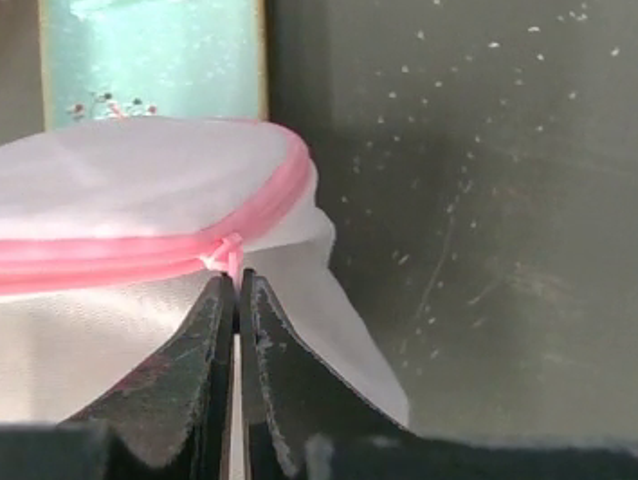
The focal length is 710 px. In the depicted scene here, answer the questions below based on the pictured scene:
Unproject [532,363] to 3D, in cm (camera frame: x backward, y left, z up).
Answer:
(-28.7, -8.3, -4.8)

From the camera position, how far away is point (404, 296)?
0.308 m

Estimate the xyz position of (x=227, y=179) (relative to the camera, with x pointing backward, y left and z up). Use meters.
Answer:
(-0.175, 0.023, 0.015)

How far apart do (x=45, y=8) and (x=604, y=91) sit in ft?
0.896

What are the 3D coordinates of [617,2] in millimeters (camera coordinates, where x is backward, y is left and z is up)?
(-262, -109, 87)

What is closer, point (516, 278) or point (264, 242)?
point (264, 242)

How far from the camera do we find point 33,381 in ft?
0.578

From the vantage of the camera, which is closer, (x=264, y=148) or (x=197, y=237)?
(x=197, y=237)

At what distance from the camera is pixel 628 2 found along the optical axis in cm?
26.1

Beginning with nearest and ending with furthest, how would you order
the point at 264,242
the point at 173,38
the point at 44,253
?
1. the point at 44,253
2. the point at 264,242
3. the point at 173,38

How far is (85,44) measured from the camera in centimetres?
36.2

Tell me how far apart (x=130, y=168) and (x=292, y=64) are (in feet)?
0.550

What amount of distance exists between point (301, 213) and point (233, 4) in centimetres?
17.5

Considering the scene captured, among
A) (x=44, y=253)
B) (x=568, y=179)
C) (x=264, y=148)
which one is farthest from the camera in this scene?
(x=568, y=179)

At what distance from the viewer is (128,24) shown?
1.155 ft

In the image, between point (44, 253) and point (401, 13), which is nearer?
point (44, 253)

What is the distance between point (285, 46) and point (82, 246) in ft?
0.678

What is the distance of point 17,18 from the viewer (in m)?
0.403

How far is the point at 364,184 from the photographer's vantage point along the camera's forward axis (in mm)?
312

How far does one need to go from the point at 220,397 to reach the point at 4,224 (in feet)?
0.258

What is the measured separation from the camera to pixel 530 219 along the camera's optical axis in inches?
11.12

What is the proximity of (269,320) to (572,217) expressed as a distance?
192 millimetres

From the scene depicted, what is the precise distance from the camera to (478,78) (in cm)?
28.7
